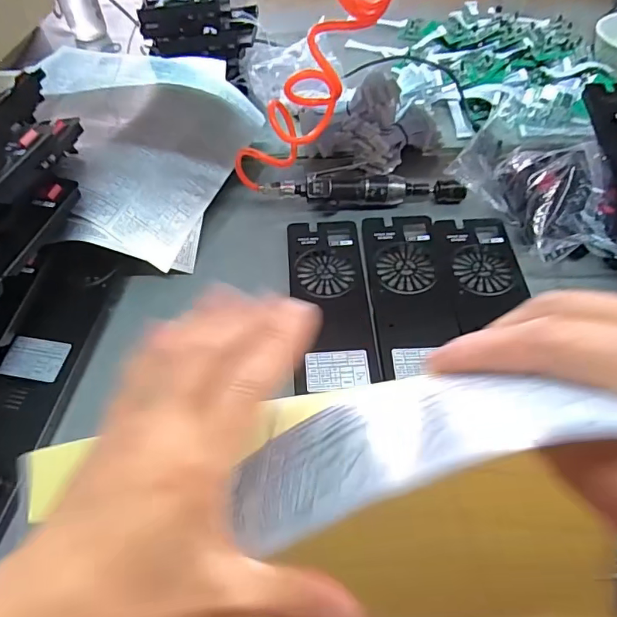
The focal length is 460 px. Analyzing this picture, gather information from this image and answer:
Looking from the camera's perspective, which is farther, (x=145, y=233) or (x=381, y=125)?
(x=381, y=125)

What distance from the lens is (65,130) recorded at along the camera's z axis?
539 mm

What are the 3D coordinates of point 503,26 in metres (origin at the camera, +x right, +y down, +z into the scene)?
(0.360, -0.516, 0.913)

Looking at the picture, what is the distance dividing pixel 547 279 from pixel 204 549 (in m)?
0.58

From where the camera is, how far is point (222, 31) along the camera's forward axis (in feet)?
2.48

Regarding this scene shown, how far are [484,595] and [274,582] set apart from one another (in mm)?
215

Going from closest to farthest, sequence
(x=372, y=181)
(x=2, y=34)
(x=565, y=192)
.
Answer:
(x=565, y=192), (x=372, y=181), (x=2, y=34)

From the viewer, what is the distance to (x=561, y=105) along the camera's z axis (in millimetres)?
802

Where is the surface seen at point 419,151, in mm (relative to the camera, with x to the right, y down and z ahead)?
(181, -252, 780)

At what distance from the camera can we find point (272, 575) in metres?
0.16

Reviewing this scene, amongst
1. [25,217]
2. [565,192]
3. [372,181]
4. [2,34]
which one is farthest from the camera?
[2,34]

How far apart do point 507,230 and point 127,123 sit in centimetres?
56.3

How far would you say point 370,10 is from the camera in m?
0.46

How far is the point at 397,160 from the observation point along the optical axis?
27.65 inches

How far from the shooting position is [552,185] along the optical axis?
0.60m

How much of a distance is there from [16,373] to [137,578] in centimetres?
42.6

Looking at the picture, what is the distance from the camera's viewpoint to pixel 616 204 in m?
0.61

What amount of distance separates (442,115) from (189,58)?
43.5 cm

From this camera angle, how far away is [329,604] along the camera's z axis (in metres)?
0.16

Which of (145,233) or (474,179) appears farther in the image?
(474,179)

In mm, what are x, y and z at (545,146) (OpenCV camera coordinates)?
(355, -239, 722)

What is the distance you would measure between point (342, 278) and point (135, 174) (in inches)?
11.96

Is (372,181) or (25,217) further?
(372,181)
